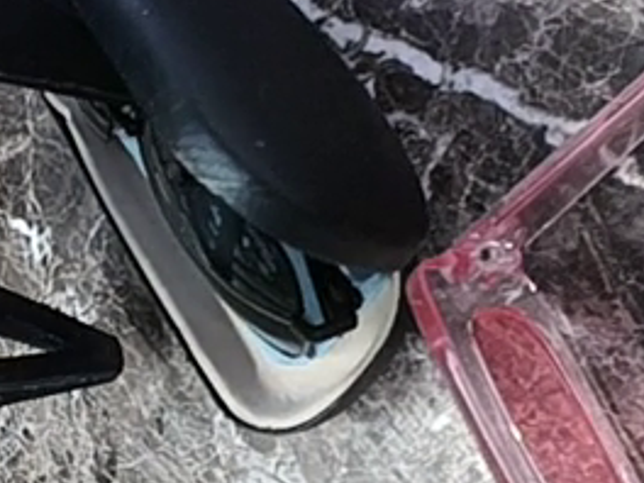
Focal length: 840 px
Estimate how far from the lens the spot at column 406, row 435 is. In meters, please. 0.184
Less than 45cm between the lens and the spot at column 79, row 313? Yes
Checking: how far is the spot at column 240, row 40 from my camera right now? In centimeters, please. 13.0
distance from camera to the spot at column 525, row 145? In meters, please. 0.172
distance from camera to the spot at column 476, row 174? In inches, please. 7.1
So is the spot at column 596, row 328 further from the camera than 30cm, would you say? No
